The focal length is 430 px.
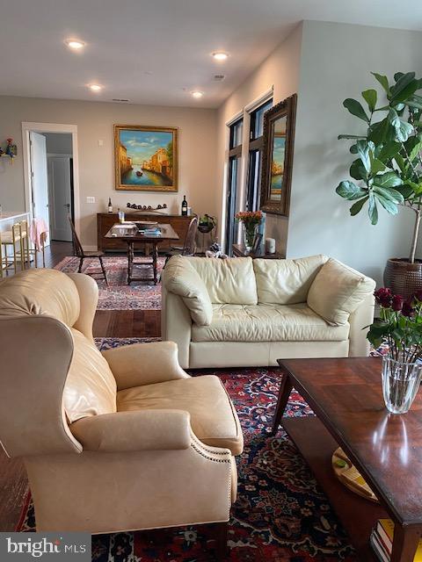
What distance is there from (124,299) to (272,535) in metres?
3.75

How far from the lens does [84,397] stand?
1534 millimetres

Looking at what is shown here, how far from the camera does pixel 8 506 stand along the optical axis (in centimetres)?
182

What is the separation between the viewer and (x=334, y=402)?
6.13 feet

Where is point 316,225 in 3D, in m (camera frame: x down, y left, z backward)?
(-0.57, -1.07, -4.32)

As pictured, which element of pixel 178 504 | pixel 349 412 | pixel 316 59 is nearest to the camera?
pixel 178 504

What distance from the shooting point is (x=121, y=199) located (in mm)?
8570

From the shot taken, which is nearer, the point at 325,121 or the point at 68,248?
the point at 325,121

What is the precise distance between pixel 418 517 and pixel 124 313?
375cm

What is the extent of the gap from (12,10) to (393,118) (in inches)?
137

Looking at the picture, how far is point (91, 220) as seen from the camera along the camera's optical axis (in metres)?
8.55

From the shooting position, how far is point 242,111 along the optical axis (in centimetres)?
627

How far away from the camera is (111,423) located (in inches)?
54.7

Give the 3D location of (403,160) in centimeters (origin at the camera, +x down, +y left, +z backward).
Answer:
(-105, -167, -370)

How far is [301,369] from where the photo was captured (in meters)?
2.21

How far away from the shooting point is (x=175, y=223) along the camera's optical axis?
8320 millimetres

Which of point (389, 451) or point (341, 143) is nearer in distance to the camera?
point (389, 451)

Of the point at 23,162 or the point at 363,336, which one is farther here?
the point at 23,162

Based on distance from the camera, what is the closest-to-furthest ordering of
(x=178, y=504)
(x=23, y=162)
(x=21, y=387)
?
(x=21, y=387) → (x=178, y=504) → (x=23, y=162)

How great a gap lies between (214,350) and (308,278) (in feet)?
3.52

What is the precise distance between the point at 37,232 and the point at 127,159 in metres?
2.31

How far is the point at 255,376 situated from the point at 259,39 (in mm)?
3516

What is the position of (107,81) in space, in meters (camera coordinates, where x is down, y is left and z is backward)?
(-3.01, 1.56, -6.42)
